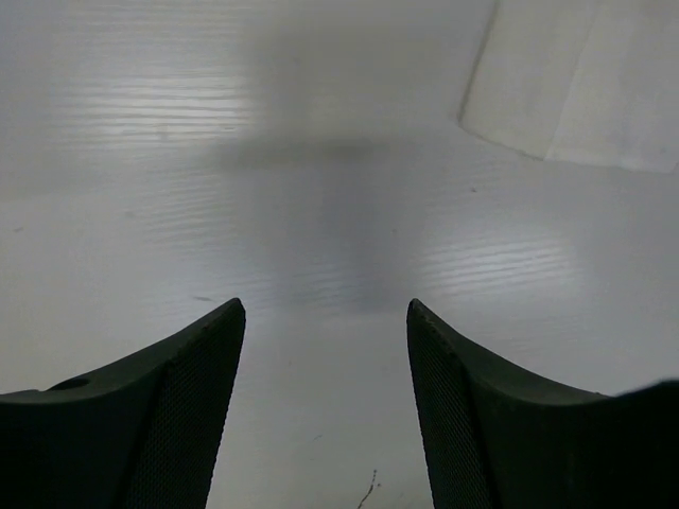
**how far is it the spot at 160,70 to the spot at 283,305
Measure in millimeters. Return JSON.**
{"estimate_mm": 135}

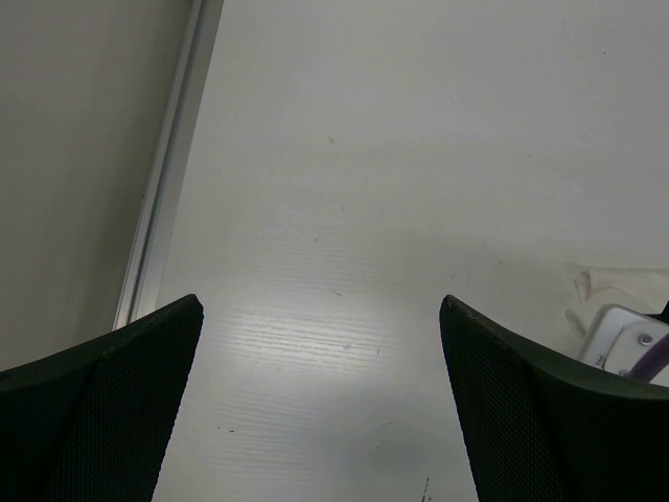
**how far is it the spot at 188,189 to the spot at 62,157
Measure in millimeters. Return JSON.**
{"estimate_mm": 115}

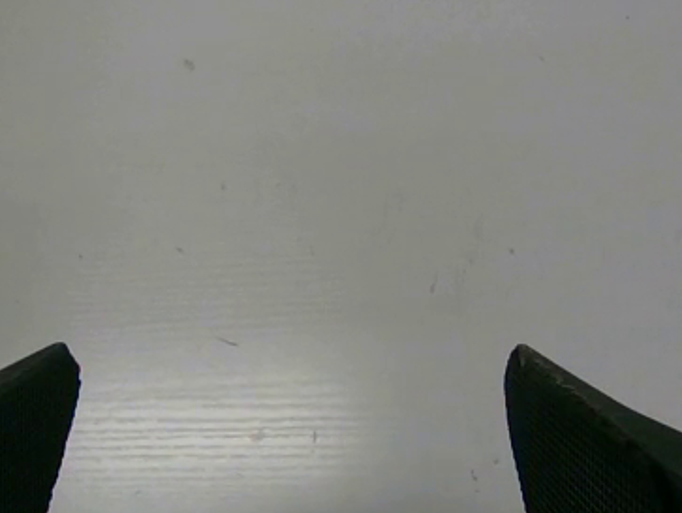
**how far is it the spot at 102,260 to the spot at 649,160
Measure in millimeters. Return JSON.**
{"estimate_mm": 319}

